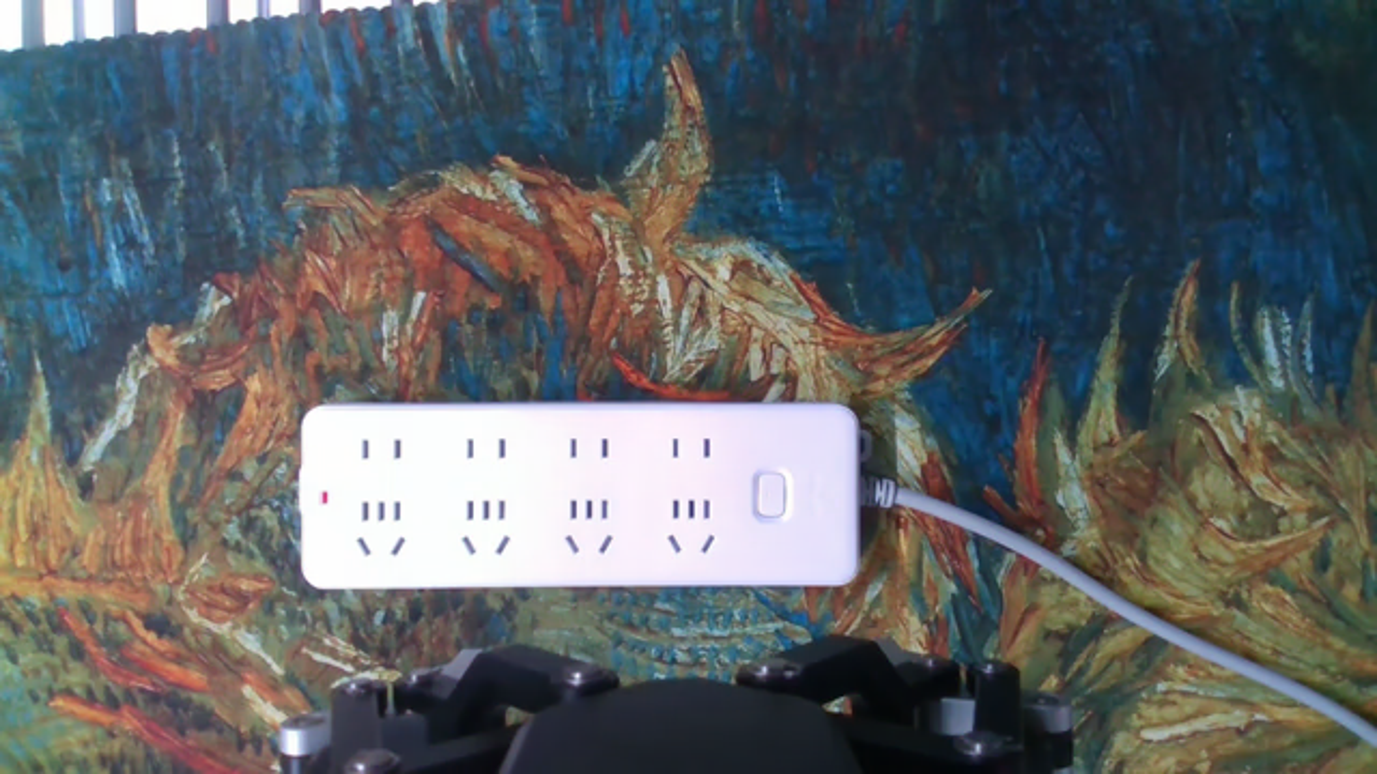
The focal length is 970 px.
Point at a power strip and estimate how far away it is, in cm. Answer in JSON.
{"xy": [470, 495], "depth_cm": 39.7}
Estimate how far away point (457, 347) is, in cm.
42.6
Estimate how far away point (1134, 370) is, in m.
0.431
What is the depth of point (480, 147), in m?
0.426
